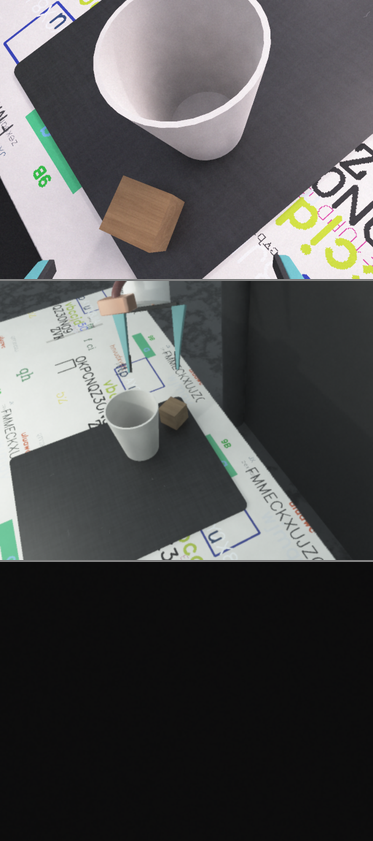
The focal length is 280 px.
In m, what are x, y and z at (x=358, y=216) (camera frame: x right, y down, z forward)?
(0.117, 0.053, 0.194)

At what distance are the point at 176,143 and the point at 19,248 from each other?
0.791 m

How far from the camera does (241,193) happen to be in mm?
212

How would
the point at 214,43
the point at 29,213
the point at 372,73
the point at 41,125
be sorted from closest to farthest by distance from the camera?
the point at 214,43 < the point at 372,73 < the point at 29,213 < the point at 41,125

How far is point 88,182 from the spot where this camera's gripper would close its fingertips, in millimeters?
145

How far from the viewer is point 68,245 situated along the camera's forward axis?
0.749 feet

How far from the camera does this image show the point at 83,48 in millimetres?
292

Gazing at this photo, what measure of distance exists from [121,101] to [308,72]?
0.162 m

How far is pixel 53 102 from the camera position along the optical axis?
276mm

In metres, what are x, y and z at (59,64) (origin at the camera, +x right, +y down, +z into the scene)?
(-0.130, -0.077, 0.291)

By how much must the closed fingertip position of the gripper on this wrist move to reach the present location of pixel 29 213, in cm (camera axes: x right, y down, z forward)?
(-12.6, 1.4, 13.0)

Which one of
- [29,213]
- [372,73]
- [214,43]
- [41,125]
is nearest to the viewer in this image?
[214,43]

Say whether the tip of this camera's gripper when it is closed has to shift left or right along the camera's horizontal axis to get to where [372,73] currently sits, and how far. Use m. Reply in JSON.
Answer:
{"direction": "right", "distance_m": 0.154}

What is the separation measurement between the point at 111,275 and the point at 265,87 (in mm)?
192

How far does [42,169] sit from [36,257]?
2.204 ft

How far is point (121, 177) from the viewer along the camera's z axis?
236 millimetres

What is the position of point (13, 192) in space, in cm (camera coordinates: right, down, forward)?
(-15.5, 4.8, 25.5)

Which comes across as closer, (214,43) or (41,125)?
(214,43)

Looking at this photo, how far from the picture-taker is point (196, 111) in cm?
23.8

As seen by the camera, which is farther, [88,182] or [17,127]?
[17,127]

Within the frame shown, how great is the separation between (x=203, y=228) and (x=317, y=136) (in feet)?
0.361

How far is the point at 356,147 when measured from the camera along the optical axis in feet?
0.685

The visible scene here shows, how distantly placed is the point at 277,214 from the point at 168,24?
0.148 meters

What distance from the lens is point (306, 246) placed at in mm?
194

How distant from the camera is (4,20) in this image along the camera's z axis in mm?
336

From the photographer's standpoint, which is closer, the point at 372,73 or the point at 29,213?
the point at 372,73
